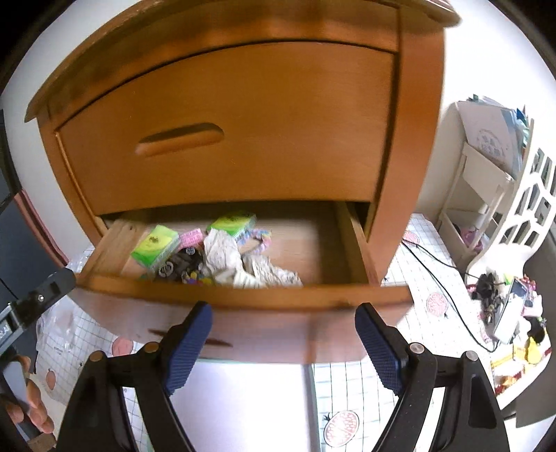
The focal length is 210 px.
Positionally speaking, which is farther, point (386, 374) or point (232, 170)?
point (232, 170)

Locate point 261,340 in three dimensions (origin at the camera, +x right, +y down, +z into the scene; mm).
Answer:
(-14, 79, 163)

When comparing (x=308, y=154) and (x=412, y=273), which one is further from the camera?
(x=412, y=273)

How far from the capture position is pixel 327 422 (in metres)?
0.255

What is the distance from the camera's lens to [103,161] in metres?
0.171

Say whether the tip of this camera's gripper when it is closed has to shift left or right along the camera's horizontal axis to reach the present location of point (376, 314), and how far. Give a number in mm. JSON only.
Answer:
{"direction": "right", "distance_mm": 48}

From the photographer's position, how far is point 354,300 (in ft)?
0.408

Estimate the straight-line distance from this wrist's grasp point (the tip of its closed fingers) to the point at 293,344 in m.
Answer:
0.064

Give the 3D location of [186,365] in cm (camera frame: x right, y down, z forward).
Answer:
(-4.0, 5.4, 7.7)

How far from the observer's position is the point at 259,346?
0.177 meters

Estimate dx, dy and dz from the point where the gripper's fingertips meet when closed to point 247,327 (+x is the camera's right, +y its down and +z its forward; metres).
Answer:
(-0.023, 0.023, 0.014)

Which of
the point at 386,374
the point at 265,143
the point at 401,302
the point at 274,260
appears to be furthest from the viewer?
the point at 274,260

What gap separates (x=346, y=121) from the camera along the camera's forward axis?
143mm

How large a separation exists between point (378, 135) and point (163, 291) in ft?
0.672

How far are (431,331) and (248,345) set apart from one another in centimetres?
40.0

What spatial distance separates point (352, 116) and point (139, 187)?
223 mm

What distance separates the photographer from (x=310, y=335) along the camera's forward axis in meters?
0.151

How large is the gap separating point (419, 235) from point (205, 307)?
2.088 feet

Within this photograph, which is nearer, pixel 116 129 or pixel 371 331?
pixel 371 331

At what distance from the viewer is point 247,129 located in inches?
6.12

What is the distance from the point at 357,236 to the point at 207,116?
0.185m

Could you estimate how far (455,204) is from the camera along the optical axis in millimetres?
534

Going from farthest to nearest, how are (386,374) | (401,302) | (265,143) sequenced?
(265,143) → (401,302) → (386,374)

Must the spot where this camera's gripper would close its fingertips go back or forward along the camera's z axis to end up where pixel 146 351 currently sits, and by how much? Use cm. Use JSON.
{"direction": "back", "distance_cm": 6.1}

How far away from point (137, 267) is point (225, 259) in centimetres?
17.5

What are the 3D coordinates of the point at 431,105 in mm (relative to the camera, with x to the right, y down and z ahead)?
(123, -110, 112)

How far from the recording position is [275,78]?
12.3cm
